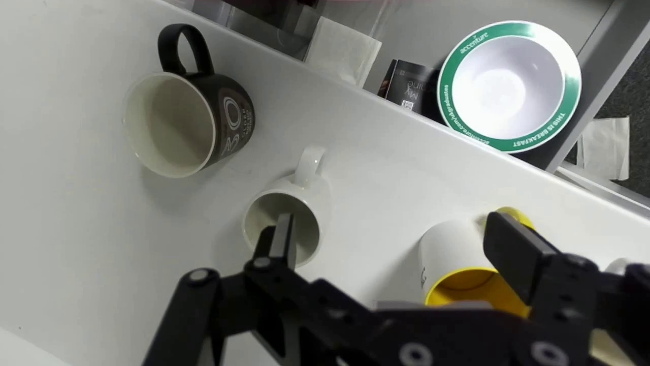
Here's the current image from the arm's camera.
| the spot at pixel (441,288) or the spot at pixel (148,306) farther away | the spot at pixel (148,306) |
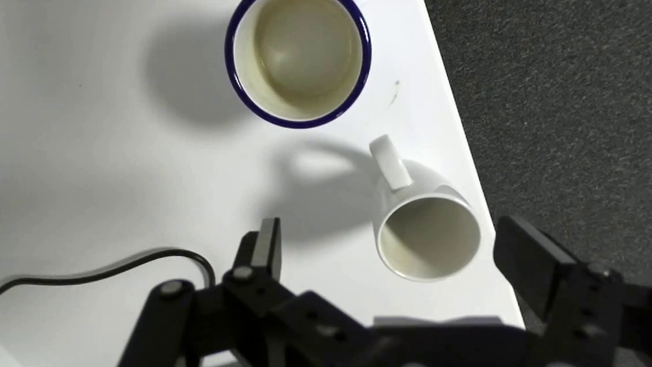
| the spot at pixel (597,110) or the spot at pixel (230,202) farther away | the spot at pixel (597,110) |
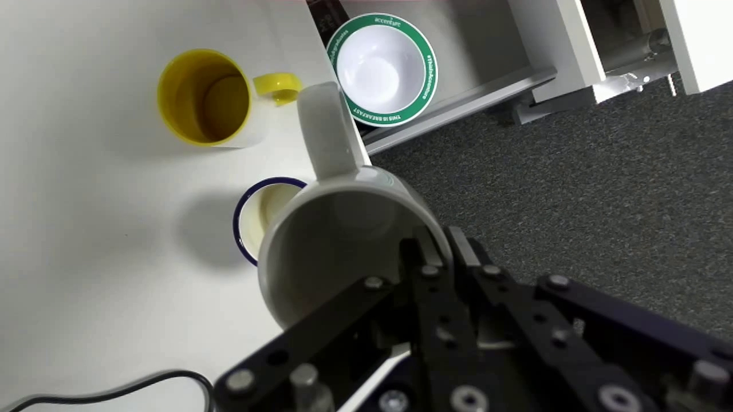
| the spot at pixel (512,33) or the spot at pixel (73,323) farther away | the spot at pixel (512,33) |
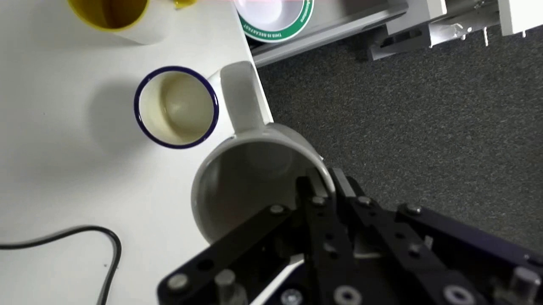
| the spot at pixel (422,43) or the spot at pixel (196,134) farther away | the spot at pixel (422,43) |
